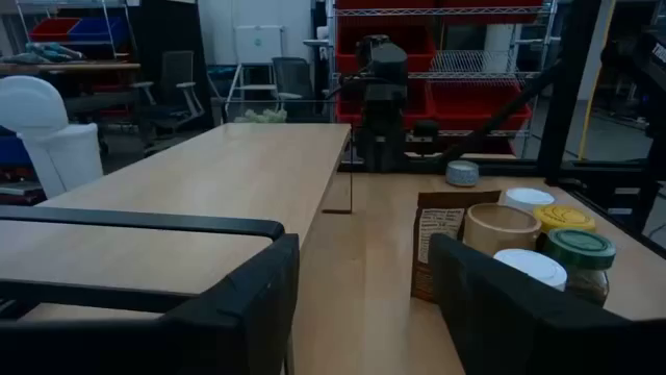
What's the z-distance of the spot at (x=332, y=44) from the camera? approx. 1.93 m
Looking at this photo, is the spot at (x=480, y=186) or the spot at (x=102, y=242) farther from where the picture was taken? the spot at (x=480, y=186)
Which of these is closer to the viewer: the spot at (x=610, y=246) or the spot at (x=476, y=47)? the spot at (x=610, y=246)
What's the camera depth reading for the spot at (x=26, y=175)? approx. 2.73 m
